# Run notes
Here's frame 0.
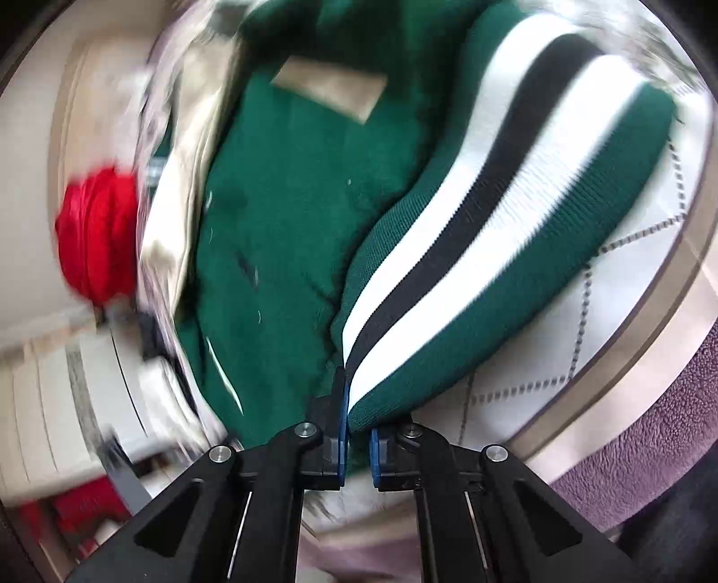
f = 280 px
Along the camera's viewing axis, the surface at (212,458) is 6.1 cm out.
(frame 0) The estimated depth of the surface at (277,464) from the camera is 6.3 cm.
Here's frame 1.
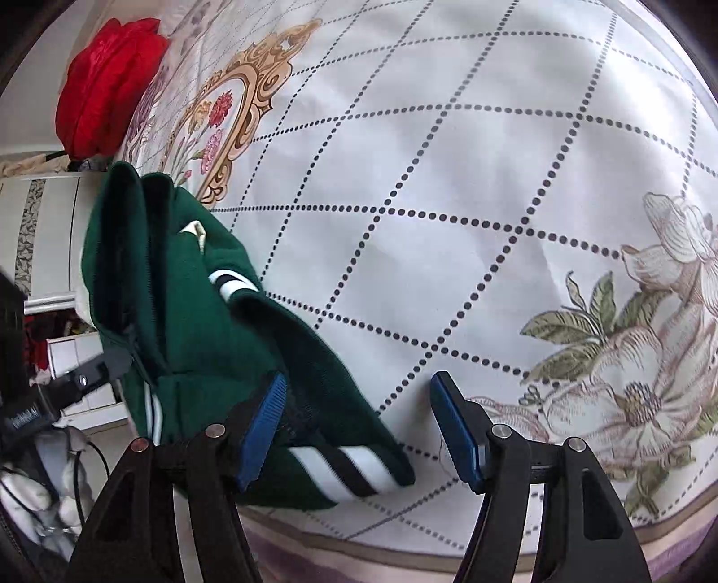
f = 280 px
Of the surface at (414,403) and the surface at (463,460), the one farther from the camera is the surface at (414,403).
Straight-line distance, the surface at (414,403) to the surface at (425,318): 4.4 cm.
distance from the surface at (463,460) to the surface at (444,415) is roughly 2.6 cm
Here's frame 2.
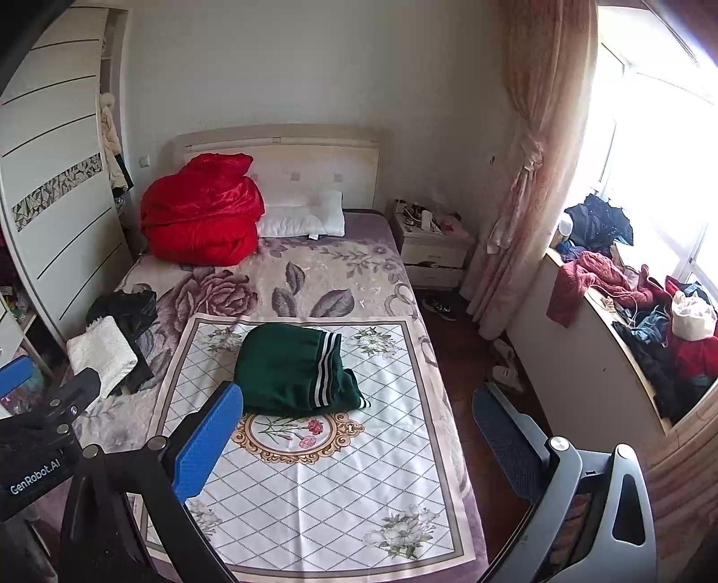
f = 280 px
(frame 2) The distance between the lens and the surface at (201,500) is 56.5 cm.
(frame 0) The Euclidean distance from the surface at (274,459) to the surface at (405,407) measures 4.2 cm.
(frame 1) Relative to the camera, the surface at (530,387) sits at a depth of 10.1 cm.
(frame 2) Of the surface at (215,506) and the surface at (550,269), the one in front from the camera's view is the surface at (215,506).
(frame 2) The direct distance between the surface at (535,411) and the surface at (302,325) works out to 148.0 cm.
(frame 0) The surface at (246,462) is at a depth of 6.6 cm.
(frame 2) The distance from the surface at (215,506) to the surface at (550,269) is 196.0 cm.
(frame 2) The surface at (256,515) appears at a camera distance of 58.3 cm.
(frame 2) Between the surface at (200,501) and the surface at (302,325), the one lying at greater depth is the surface at (302,325).
